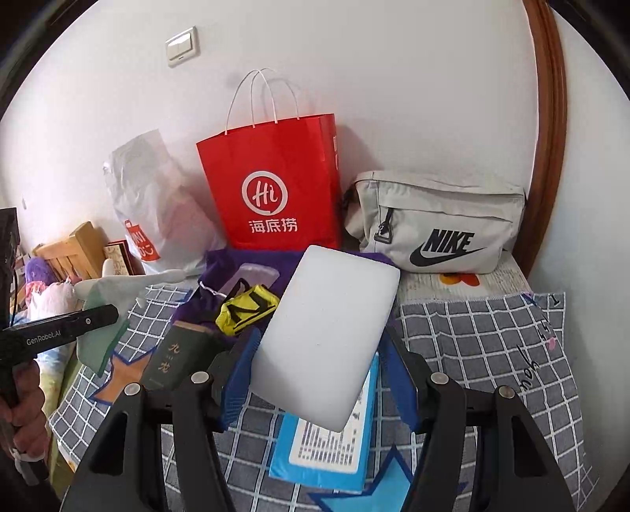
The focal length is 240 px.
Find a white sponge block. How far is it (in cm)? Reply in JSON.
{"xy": [311, 361], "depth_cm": 9.7}
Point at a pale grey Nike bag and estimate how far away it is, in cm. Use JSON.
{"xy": [429, 223], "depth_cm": 36.6}
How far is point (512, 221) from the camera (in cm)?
33.8
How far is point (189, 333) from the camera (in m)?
0.294
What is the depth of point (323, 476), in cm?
15.6
